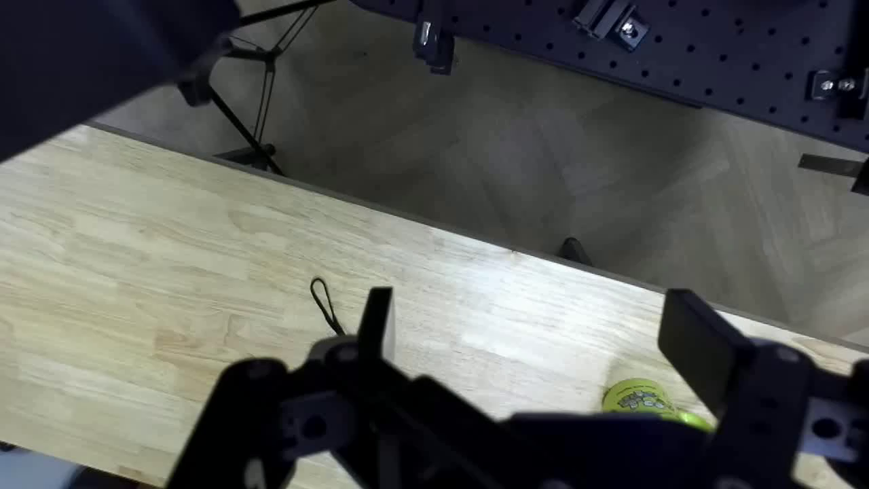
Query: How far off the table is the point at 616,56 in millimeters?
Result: around 70 mm
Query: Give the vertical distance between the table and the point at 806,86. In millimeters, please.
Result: around 75 mm
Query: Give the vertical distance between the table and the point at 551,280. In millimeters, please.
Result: around 0 mm
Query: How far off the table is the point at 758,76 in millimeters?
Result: around 73 mm
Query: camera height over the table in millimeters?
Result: around 568 mm
